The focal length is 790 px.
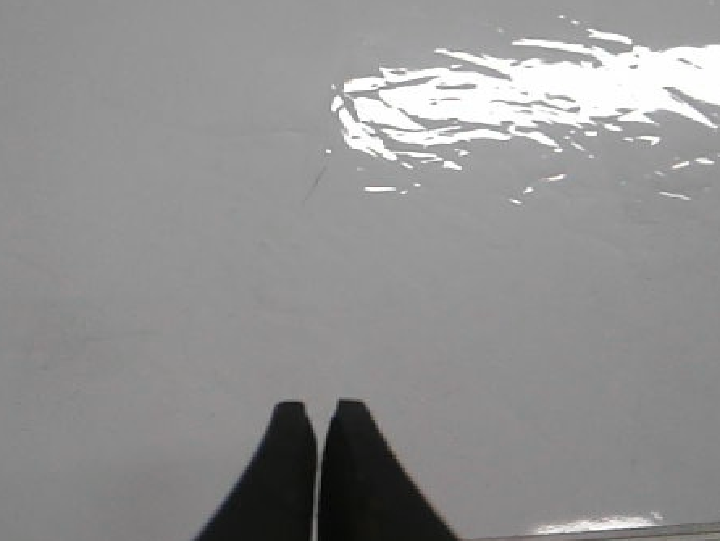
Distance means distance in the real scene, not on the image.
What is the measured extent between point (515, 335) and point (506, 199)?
0.162 ft

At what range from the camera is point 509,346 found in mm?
267

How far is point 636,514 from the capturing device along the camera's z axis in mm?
251

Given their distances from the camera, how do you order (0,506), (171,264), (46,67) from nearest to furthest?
(0,506)
(171,264)
(46,67)

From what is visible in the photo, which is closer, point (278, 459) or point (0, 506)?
point (278, 459)

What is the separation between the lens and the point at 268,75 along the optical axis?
299 millimetres

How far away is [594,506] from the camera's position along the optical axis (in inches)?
9.89

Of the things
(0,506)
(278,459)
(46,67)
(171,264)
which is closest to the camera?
(278,459)

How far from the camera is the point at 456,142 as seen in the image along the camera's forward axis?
29.2 centimetres

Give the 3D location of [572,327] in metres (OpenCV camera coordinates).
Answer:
(0.070, 0.018, 0.270)

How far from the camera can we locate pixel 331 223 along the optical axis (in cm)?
28.0

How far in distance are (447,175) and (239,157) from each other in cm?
7.6

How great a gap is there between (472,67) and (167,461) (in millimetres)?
179

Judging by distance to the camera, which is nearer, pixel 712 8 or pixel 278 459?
pixel 278 459

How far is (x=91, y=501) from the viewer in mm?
247

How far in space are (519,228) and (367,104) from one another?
0.073 metres

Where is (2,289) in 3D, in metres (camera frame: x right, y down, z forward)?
(-0.122, 0.007, 0.267)

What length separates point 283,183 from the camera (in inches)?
11.21

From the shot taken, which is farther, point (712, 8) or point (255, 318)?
point (712, 8)

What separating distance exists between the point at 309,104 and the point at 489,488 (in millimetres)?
149

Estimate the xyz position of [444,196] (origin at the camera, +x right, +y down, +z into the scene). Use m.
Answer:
(0.030, -0.027, 0.284)

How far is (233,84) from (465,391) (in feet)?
0.463

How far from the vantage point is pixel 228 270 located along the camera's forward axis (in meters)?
0.273
